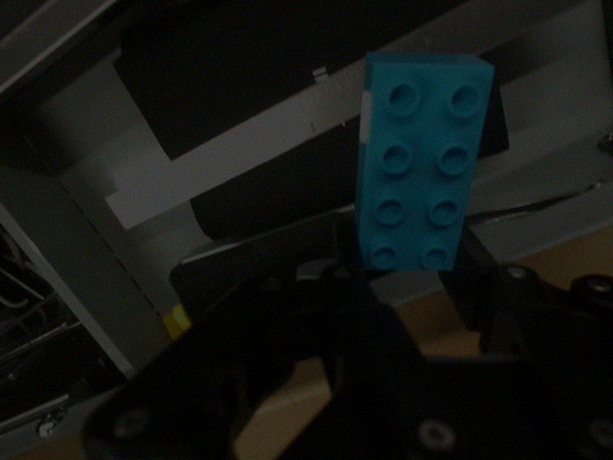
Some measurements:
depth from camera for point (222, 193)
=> About 351 mm.
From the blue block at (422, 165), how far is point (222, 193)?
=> About 233 mm apart.
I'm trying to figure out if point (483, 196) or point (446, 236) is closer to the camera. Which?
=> It's point (446, 236).
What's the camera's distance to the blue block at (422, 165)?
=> 140 mm or so.
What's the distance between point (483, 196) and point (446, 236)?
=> Around 220 mm.
